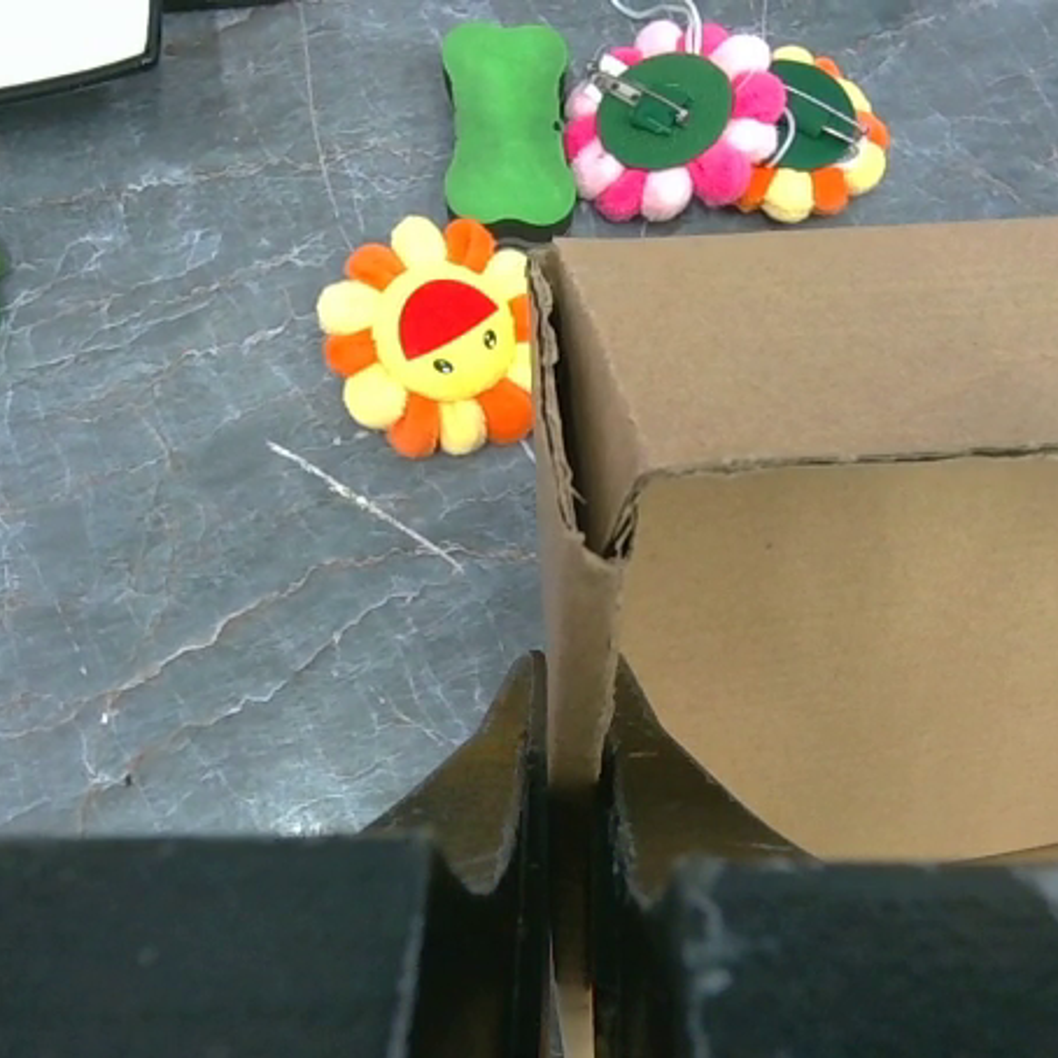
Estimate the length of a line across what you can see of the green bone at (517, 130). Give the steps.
Actual span ~ 3.3 cm
Endpoints: (452, 132), (561, 130)
Span in pixels = sqrt((561 - 452)**2 + (132 - 130)**2) = 109 px
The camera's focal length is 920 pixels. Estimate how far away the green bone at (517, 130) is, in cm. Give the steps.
Depth = focal length * actual span / span in pixels = 920 * 3.3 / 109 = 27.9 cm
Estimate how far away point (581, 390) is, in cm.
10.4
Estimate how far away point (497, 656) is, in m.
0.255
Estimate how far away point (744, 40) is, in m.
0.282
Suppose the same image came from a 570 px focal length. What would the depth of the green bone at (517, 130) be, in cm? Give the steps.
Depth = focal length * actual span / span in pixels = 570 * 3.3 / 109 = 17.3 cm
